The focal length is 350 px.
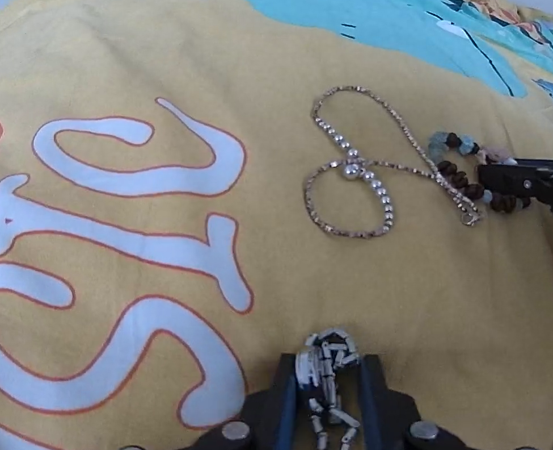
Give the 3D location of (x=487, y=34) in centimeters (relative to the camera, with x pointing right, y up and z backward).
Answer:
(30.5, 31.0, -40.9)

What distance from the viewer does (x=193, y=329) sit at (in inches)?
4.03

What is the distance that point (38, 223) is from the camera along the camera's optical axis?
11.4 cm

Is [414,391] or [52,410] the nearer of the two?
[52,410]

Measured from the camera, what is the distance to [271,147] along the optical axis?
162 millimetres

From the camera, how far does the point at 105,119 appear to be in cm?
15.5

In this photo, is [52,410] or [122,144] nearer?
[52,410]

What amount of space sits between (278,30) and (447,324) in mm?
245

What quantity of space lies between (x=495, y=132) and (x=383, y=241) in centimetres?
15.0

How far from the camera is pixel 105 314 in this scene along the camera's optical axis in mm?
99

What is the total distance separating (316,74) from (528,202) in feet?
0.504

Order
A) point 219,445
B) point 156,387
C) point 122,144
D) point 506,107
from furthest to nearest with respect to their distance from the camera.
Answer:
point 506,107 > point 122,144 > point 156,387 > point 219,445

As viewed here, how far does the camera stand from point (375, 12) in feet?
1.102

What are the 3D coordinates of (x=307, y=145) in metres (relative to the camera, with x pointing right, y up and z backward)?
(0.014, 0.039, -0.167)

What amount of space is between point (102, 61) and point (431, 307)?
23.6 centimetres

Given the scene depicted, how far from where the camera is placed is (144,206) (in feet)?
0.419

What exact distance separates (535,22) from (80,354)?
3.918 ft

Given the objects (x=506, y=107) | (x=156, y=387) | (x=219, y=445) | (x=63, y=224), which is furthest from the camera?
(x=506, y=107)

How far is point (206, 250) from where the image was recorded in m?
0.121

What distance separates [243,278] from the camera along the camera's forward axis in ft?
0.385

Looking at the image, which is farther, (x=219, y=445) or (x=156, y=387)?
(x=156, y=387)

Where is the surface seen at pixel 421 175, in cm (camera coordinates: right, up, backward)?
(7.3, 2.7, -16.7)
